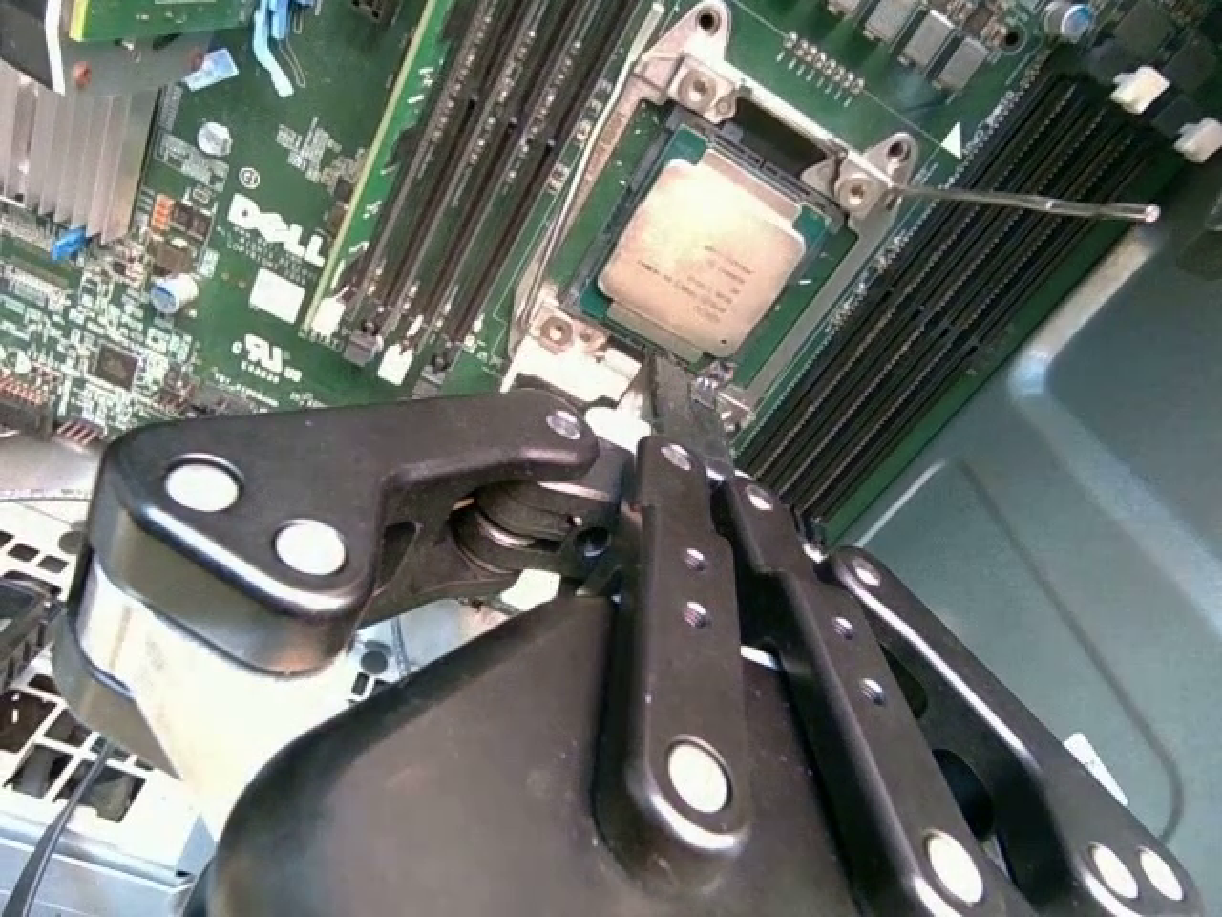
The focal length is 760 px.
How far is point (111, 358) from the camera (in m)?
0.219
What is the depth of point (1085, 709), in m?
0.148
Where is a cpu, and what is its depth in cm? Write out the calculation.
Location: (711, 245)
Edge pixels: (634, 212), (772, 304)
Apparent span = sqrt((772 - 634)^2 + (304 - 212)^2) = 166 px
True span: about 4.3 cm
Depth = focal length * true span / apparent span = 760 * 4.3 / 166 = 19.7 cm
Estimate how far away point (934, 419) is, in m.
0.223
